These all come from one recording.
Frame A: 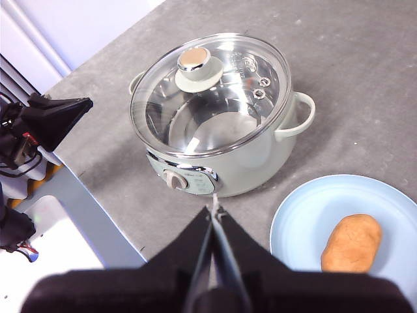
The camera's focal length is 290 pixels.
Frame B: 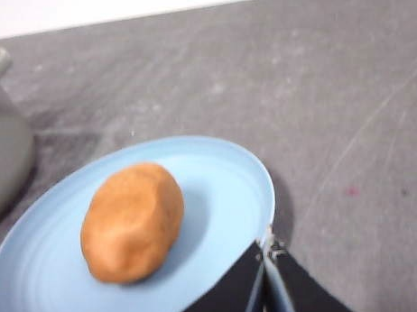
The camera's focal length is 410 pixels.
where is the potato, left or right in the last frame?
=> left
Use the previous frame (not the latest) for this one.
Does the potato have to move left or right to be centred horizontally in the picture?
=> left
